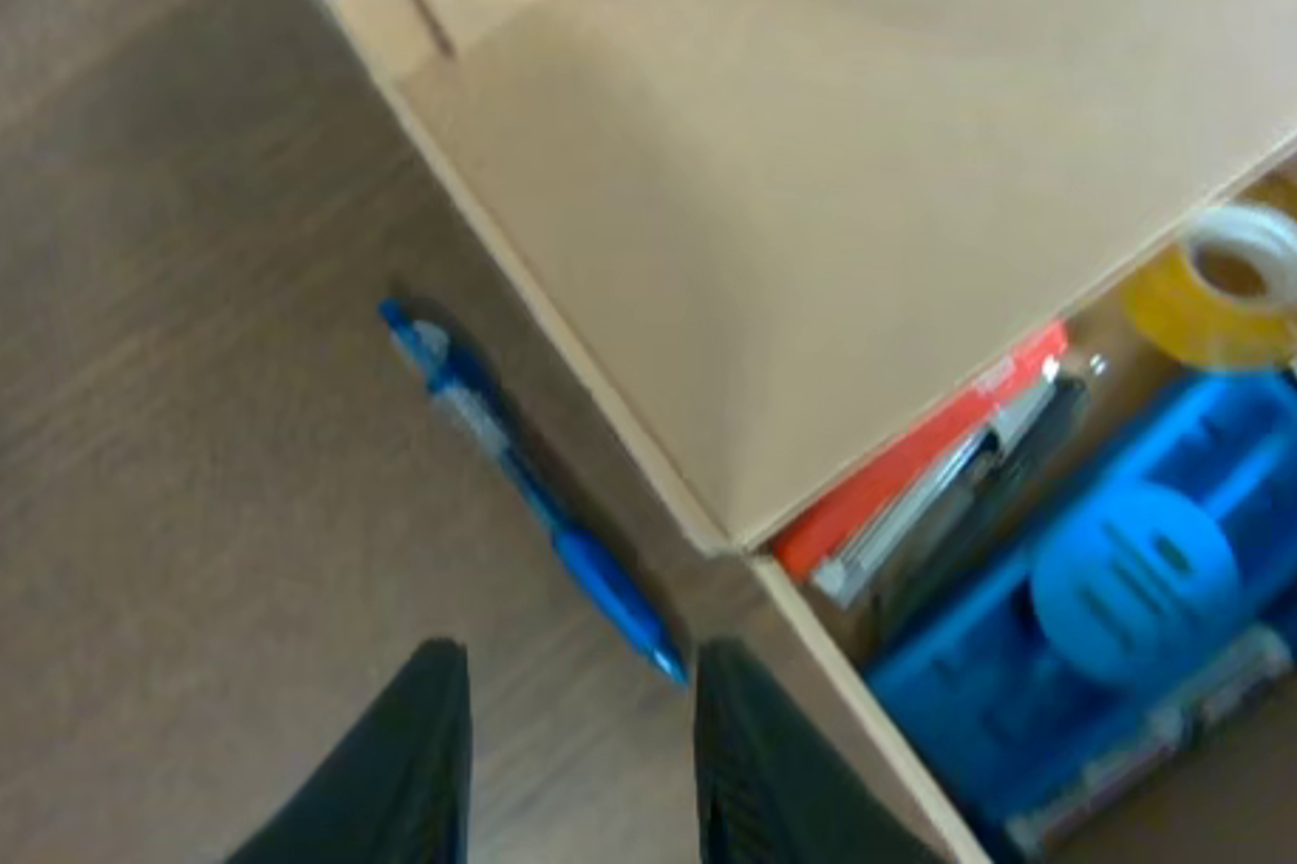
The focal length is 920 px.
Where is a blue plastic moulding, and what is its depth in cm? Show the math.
Pixel: (1219, 497)
Edge pixels: (1046, 507), (1195, 666)
Span in the image = √((1195 - 1046)² + (666 - 507)²) = 218 px
Real span ≈ 5.5 cm
Distance from the camera = focal length · real span / span in the image = 920 · 5.5 / 218 = 23.2 cm
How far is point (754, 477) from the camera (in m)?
0.181
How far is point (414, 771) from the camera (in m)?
0.067
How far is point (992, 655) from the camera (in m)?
0.251
